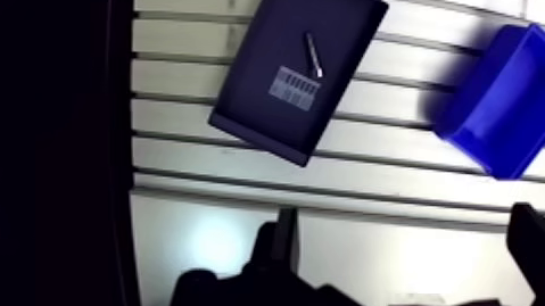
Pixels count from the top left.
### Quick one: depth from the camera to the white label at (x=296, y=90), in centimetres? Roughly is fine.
Its depth is about 50 cm.

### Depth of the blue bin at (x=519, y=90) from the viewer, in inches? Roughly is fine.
About 20 in.

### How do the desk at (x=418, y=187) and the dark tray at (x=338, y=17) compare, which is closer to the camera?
The closer one is the dark tray.

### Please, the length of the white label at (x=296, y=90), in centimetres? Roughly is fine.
I'd say 5 cm.

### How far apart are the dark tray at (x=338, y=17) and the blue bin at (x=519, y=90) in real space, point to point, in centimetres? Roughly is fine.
I'd say 24 cm.

